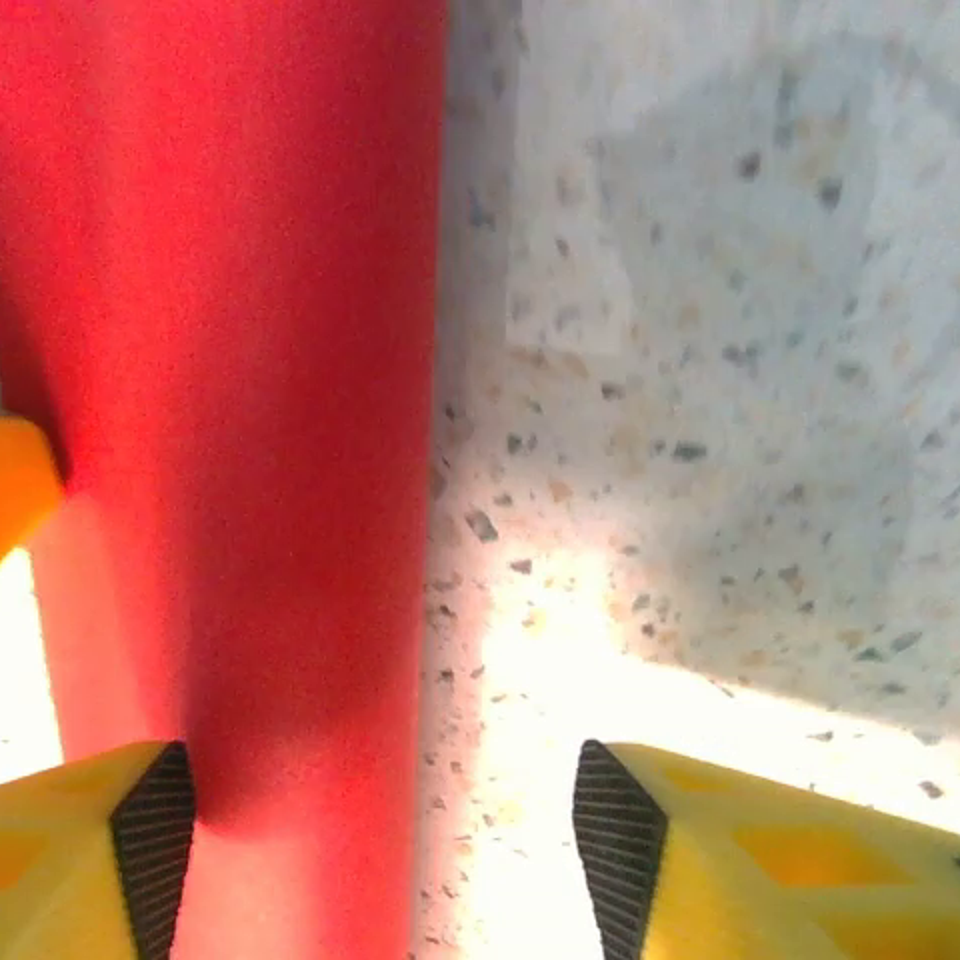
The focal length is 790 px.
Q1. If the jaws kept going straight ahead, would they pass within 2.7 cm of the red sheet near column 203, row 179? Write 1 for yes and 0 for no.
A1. 0

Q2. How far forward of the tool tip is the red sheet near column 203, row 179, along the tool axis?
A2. about 2.9 cm

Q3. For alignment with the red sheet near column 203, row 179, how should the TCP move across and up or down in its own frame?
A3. left: 2.1 cm, up: 6.4 cm

